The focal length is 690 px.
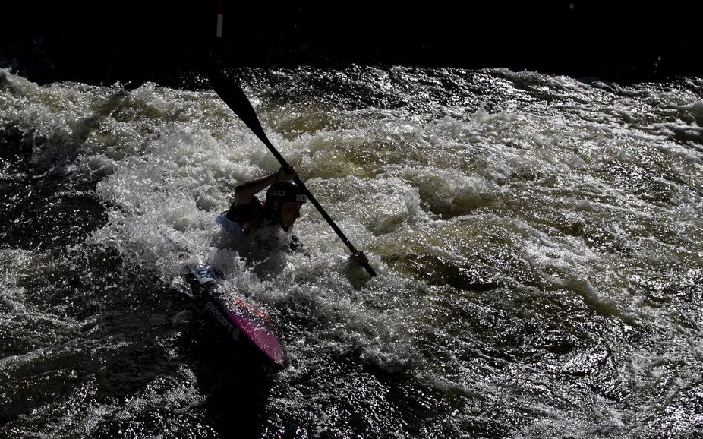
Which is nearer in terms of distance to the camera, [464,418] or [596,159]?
[464,418]

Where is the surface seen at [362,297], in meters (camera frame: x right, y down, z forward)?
(0.09, 0.62, 5.53)

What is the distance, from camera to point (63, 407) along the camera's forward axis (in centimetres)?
432

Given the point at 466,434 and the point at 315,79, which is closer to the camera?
the point at 466,434

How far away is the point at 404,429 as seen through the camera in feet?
14.5

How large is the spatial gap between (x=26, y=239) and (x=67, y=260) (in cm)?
51

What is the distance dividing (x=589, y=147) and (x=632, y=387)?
3.97 metres

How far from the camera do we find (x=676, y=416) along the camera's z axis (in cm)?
470

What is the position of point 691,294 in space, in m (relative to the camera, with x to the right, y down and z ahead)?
(2.92, 0.64, 5.92)

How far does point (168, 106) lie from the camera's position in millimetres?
8363

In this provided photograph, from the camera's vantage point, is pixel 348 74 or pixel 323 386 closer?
pixel 323 386

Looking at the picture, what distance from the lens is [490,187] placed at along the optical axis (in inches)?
284

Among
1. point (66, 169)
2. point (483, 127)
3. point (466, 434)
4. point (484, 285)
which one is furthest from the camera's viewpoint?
point (483, 127)

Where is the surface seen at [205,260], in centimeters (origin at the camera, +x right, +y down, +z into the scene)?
(-119, 34, 567)

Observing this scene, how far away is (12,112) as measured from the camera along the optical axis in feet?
26.1

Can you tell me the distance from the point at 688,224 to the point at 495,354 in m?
3.08

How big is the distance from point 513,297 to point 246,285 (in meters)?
2.19

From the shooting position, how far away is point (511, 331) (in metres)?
5.34

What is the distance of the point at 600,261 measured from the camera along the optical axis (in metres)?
6.22

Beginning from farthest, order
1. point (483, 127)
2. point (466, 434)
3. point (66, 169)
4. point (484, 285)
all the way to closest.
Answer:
point (483, 127) > point (66, 169) > point (484, 285) > point (466, 434)

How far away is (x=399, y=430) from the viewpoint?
4421 mm

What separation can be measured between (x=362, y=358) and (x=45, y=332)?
7.33ft

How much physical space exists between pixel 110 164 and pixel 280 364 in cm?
356
